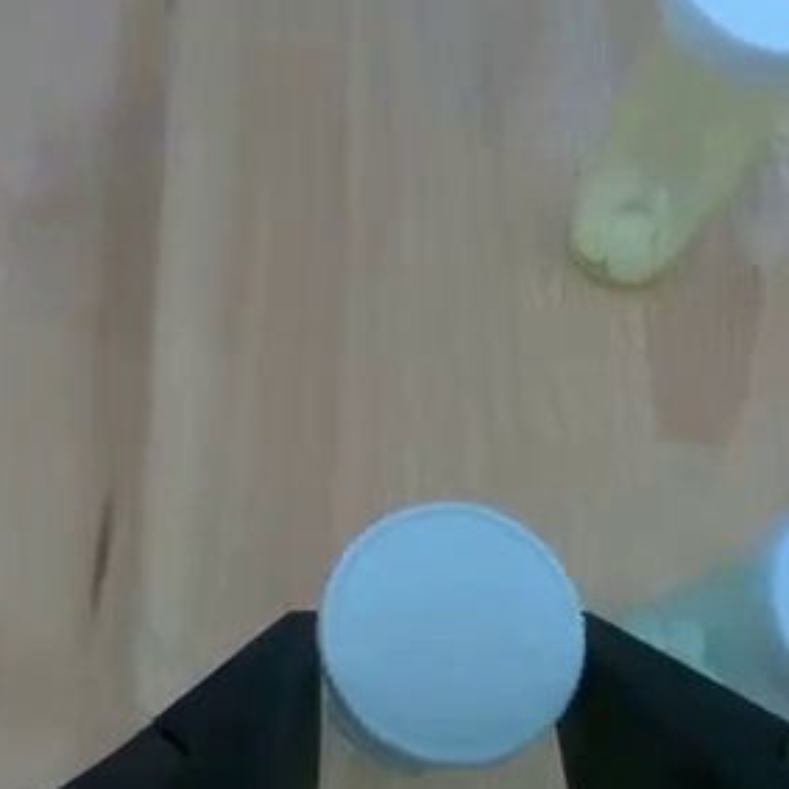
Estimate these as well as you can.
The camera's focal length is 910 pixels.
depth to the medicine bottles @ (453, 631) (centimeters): 9.2
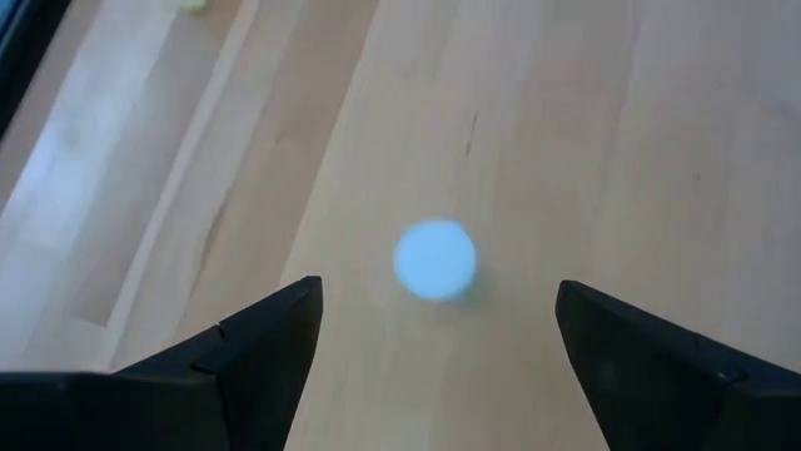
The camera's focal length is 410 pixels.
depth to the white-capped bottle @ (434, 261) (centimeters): 13.2
